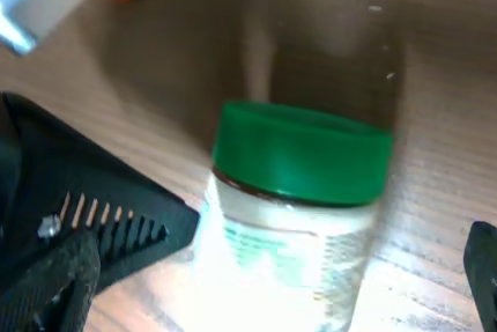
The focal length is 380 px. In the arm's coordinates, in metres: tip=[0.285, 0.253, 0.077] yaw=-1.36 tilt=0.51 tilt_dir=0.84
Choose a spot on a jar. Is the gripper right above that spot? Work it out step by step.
Jar: pixel (296, 182)
Going straight down, the gripper lands at: (300, 229)
Error right in the picture ≈ -0.001 m
Error up in the picture ≈ 0.016 m
Picture right, in the arm's axes = (cos(yaw), sin(yaw)) = (cos(-1.36), sin(-1.36)) = (0.209, -0.978)
Picture up, in the arm's axes = (-sin(yaw), cos(yaw)) = (0.978, 0.209)
Move = error right × picture right + error up × picture up = -0.001 × (0.209, -0.978) + 0.016 × (0.978, 0.209) = (0.015, 0.004) m
Target = tip + move = (0.285, 0.253) + (0.015, 0.004) = (0.300, 0.257) m
Distance to move = √(0.015² + 0.004²) = 0.016 m
Lined up (within 0.02 m)? 0.016 < 0.02, so yes
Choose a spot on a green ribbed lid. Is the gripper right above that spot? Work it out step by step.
Green ribbed lid: pixel (306, 154)
Going straight down, the gripper lands at: (300, 229)
Error right in the picture ≈ 0.003 m
Error up in the picture ≈ 0.024 m
Picture right, in the arm's axes = (cos(yaw), sin(yaw)) = (cos(-1.36), sin(-1.36)) = (0.209, -0.978)
Picture up, in the arm's axes = (-sin(yaw), cos(yaw)) = (0.978, 0.209)
Move = error right × picture right + error up × picture up = 0.003 × (0.209, -0.978) + 0.024 × (0.978, 0.209) = (0.024, 0.002) m
Target = tip + move = (0.285, 0.253) + (0.024, 0.002) = (0.309, 0.255) m
Distance to move = √(0.024² + 0.002²) = 0.024 m
Lined up (within 0.02 m)? 0.024 ≥ 0.02, so no
